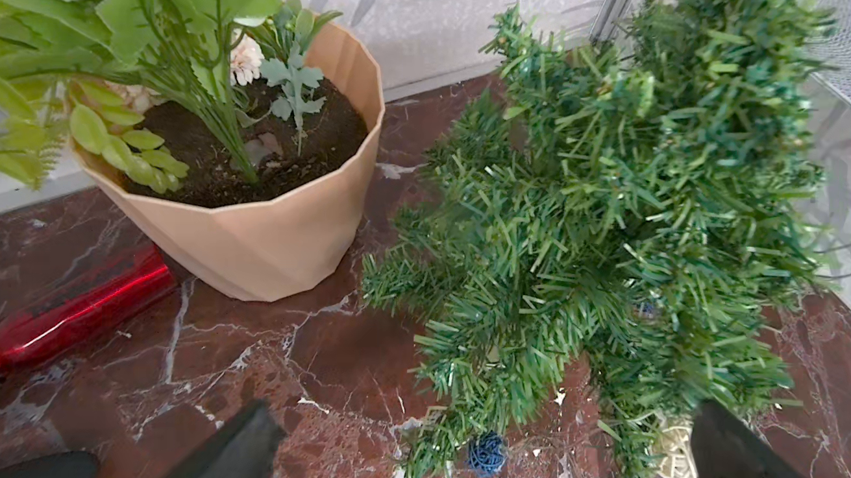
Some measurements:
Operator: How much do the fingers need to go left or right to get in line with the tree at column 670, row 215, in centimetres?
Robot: right 7.7 centimetres
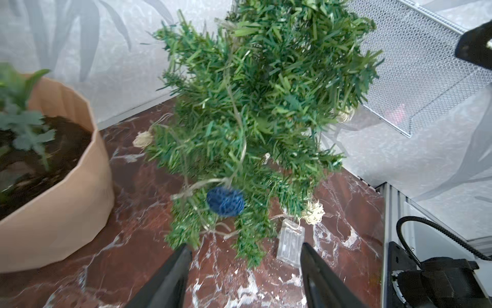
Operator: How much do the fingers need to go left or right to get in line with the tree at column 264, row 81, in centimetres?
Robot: right 1.7 centimetres
